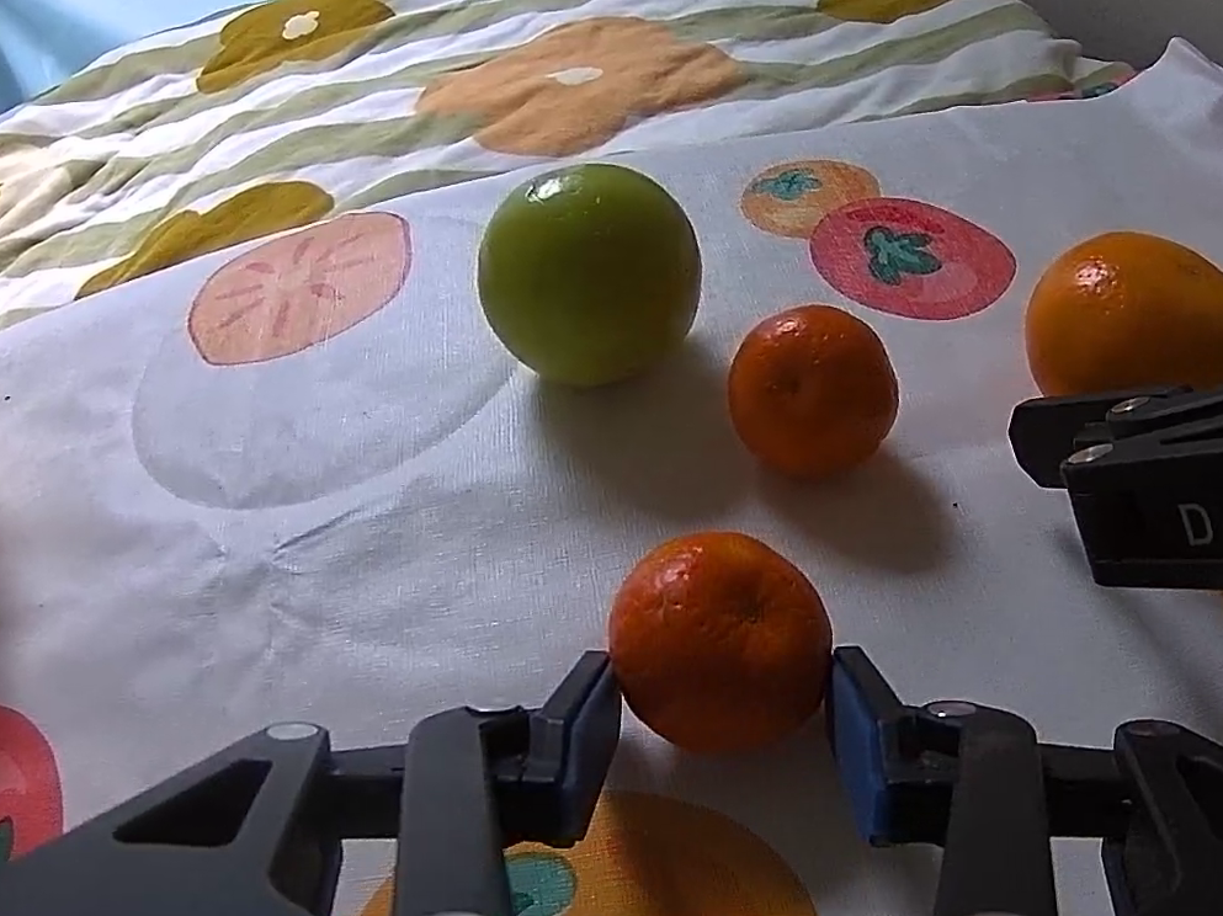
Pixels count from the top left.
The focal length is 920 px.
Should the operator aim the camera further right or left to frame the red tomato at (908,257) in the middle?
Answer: Right.
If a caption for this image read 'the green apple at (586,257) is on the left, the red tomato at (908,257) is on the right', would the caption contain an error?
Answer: No.
